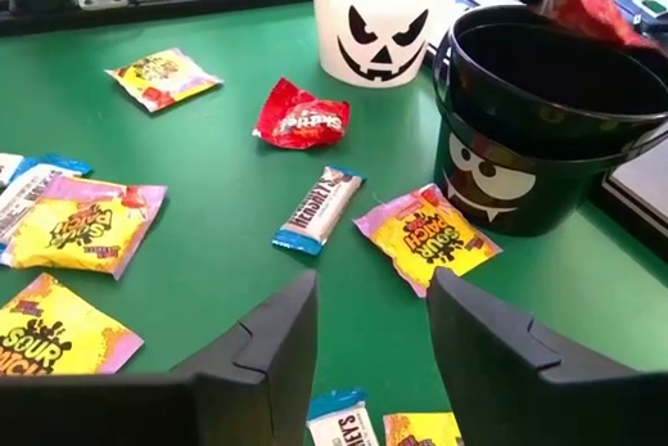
Is the red packet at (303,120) located left or right of the gripper in the camera view? -> left
If you compare how far the black bucket at (560,112) and the white bucket at (373,16) are from the gripper's fingertips, which one is closer? -> black bucket
If the black bucket at (560,112) stays put, does the red packet need a nudge closer to the camera or farther from the camera to meet it? -> closer
Considering only the vertical axis of the image, is the white bucket at (373,16) down or up from the red packet? -> up
